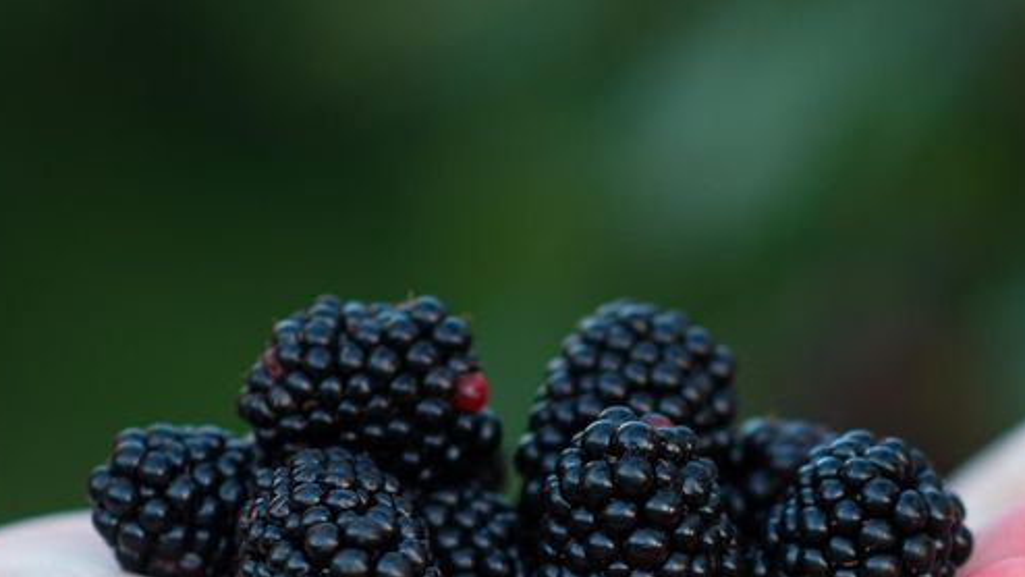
**Question:** I'm curious how wide the blackberry at (378,391) is. Measure in cm. Round it. Leave out the unit.
**Answer:** 2

**Question:** How far back from the lens is the blackberry at (378,391) in cm? Round it. Leave out the unit.
**Answer:** 42

**Question:** Determine the distance from the pile of blackberries at (582,519) to the blackberry at (378,391). Measure in cm. Round it. Leave out the unit.
**Answer:** 4

